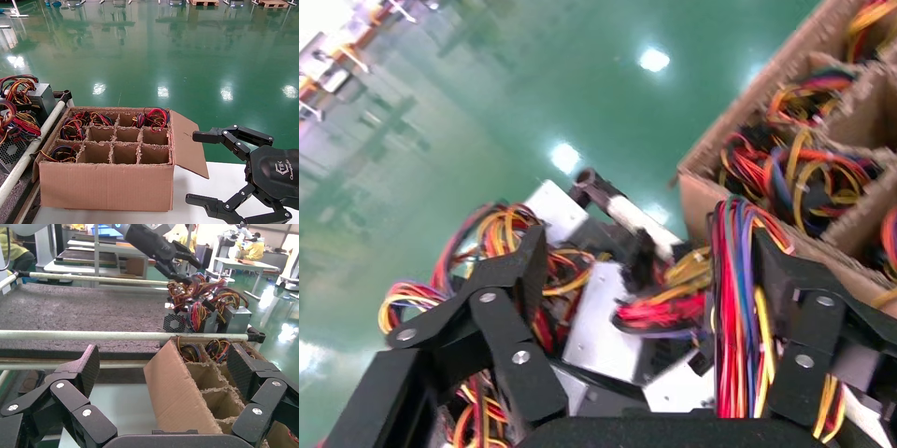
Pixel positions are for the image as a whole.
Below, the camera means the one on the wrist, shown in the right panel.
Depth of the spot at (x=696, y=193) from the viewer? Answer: 14.4 inches
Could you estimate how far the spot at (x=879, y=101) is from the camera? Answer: 14.8 inches
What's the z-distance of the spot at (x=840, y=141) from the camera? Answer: 14.8 inches
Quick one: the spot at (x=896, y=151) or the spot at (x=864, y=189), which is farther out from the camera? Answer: the spot at (x=896, y=151)
